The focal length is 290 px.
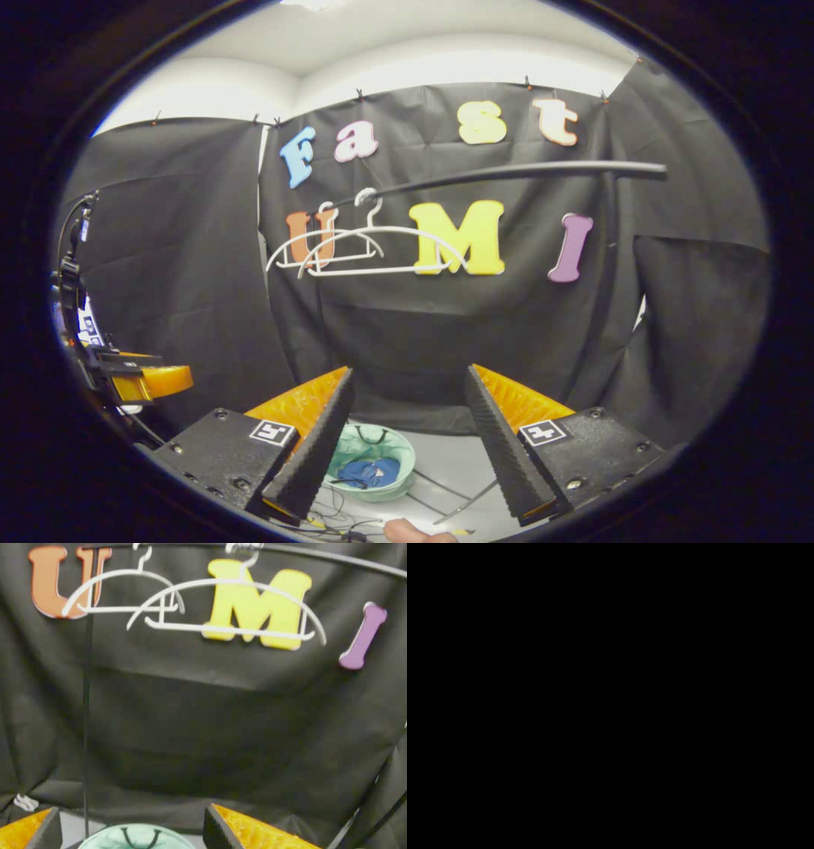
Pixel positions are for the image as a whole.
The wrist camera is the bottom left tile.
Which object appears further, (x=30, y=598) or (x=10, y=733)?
(x=10, y=733)

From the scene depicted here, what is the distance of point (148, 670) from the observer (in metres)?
0.895

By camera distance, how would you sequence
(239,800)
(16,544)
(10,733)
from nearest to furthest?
(16,544) < (10,733) < (239,800)

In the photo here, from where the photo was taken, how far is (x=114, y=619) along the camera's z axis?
827 millimetres

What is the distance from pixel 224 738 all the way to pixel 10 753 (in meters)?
0.888

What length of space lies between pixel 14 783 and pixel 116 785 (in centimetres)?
47.8

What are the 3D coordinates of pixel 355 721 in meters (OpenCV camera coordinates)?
(0.572, 0.103, 0.944)

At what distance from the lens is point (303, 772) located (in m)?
1.077

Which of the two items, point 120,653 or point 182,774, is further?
point 182,774

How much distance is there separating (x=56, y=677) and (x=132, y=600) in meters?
0.413

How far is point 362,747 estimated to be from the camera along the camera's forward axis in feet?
3.179

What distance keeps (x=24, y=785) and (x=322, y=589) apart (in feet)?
4.894

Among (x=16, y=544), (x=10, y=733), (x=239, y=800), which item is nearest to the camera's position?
(x=16, y=544)

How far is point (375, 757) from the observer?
0.959 meters

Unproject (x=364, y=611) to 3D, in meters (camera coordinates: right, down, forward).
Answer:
(0.545, -0.296, 0.786)

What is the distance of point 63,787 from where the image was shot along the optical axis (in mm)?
1174

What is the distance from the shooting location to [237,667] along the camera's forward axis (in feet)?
2.930

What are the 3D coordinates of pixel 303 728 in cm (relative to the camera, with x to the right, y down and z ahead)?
(37.5, 13.2, 100.8)

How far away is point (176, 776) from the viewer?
1.145m

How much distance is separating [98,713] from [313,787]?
0.939m

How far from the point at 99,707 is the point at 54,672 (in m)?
0.219

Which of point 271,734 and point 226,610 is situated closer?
point 226,610

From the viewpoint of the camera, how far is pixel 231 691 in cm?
93.0
